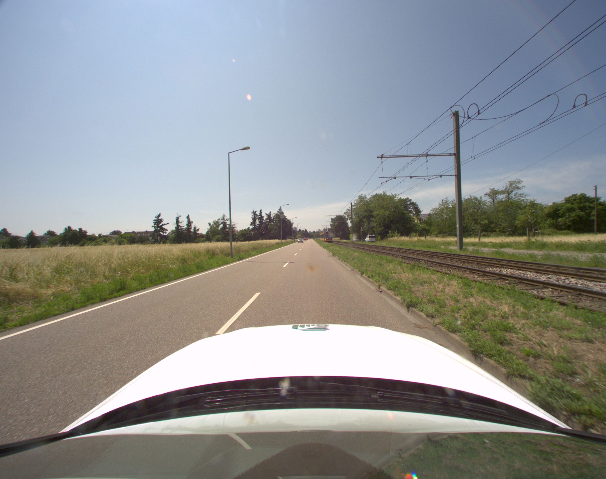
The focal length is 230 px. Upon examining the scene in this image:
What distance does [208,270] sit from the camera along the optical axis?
38.3ft

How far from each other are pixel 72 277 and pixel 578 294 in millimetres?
14008

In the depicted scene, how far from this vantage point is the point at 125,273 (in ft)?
28.3

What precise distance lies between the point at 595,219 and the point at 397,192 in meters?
46.5

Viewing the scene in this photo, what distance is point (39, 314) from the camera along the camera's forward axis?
15.3 feet

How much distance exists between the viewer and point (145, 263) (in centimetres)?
1011

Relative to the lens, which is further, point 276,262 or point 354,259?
point 276,262

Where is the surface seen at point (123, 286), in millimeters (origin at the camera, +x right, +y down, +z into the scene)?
(-5687, 1466, 7003)

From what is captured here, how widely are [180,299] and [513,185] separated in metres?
69.6

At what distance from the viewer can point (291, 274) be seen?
9635mm

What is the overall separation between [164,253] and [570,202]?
89078 mm

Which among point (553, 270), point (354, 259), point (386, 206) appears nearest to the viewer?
point (553, 270)

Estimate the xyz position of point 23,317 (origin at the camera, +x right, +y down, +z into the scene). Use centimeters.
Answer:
(-565, 156, 451)

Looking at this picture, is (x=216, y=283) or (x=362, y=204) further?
(x=362, y=204)

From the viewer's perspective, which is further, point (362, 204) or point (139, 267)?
point (362, 204)

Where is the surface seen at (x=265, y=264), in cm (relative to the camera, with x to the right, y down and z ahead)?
(-253, 158, 1393)

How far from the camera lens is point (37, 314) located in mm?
4727

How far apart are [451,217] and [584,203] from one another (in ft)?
105

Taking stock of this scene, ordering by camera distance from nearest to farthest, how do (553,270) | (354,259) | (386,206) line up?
(553,270), (354,259), (386,206)

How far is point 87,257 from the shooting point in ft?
28.3

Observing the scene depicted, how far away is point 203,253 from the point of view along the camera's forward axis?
16069 millimetres

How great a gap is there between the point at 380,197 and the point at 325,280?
56.4 meters

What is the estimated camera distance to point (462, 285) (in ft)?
16.7
